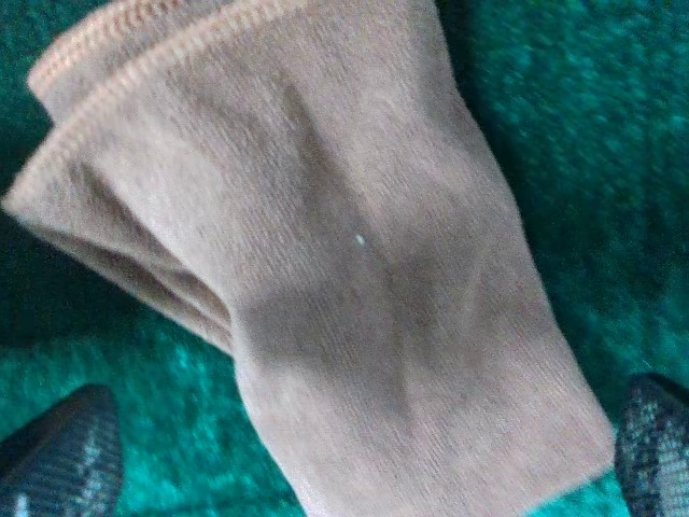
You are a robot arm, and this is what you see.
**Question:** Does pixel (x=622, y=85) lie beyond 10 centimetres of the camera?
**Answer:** Yes.

